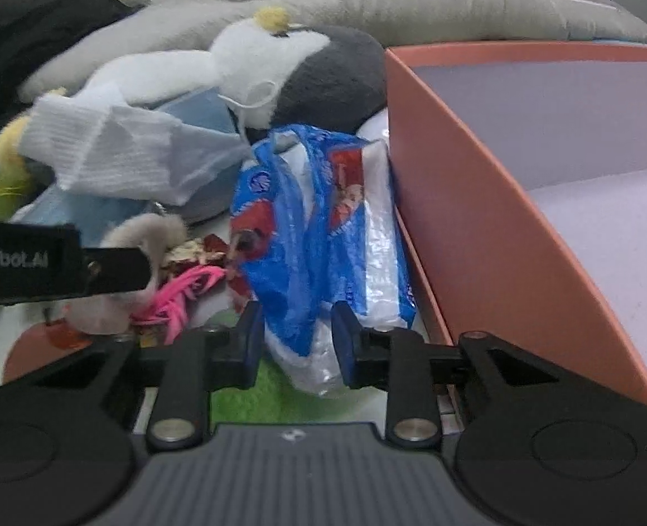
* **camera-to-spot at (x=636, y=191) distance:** 28 cm.
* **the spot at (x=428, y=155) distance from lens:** 18 cm.
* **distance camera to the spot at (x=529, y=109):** 24 cm.
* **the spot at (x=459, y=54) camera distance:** 21 cm.
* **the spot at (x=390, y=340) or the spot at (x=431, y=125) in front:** The spot at (x=390, y=340).
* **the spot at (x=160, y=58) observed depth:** 28 cm.
